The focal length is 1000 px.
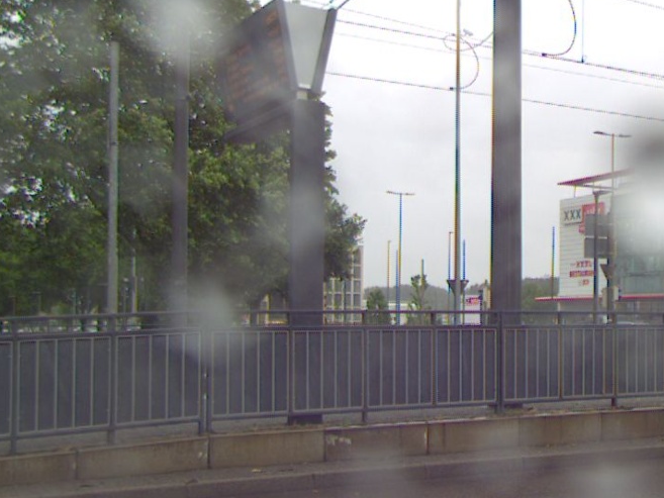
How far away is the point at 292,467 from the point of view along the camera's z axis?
25.8 feet

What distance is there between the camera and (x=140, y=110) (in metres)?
36.1

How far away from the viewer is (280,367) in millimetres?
8463

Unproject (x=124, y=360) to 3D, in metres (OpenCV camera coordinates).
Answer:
(-1.58, 0.83, 7.91)

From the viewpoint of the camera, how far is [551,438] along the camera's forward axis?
364 inches

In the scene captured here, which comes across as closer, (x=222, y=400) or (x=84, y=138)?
(x=222, y=400)

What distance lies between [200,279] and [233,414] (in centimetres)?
3096

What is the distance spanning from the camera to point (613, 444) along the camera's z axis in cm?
912

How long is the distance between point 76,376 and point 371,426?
2.44m

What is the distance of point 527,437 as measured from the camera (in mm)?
9302

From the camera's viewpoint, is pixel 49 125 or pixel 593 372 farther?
pixel 49 125

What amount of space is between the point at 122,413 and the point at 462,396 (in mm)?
3057

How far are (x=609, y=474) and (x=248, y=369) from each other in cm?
389

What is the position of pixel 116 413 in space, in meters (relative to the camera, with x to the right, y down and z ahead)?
(-1.64, 1.22, 7.86)

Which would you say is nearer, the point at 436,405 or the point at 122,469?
the point at 122,469

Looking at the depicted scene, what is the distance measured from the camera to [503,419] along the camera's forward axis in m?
9.16

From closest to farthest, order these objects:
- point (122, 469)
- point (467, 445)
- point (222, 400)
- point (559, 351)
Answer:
point (122, 469) < point (222, 400) < point (467, 445) < point (559, 351)

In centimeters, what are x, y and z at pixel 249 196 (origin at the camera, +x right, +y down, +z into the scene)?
(-293, -181, 3721)

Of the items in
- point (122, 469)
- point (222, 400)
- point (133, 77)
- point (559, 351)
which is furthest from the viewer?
point (133, 77)

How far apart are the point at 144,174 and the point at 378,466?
106 ft

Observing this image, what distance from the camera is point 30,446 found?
24.4 ft

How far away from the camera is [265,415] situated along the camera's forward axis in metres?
8.64

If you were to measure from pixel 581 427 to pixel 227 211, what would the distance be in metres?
28.1
